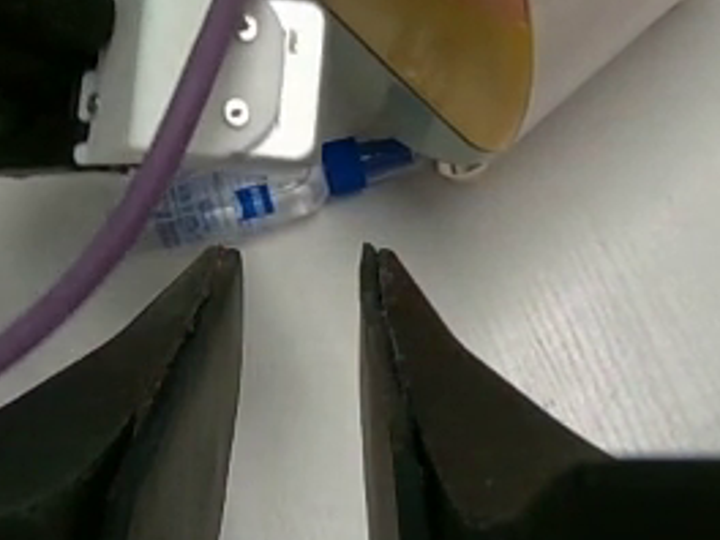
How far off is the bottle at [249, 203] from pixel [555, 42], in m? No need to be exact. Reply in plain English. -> Pixel [555, 42] and the bottle at [249, 203] are 0.19 m apart.
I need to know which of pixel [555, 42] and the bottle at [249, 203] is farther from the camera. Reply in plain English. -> Between pixel [555, 42] and the bottle at [249, 203], the one lying at greater depth is the bottle at [249, 203].
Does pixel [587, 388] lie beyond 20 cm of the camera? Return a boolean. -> True
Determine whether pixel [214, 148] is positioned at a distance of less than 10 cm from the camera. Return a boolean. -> False
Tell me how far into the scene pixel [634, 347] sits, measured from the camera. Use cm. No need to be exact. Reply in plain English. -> In this image, the depth of pixel [634, 347] is roughly 43 cm.
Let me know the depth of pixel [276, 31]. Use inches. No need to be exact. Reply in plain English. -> From where the picture was taken, pixel [276, 31] is about 10 in away.
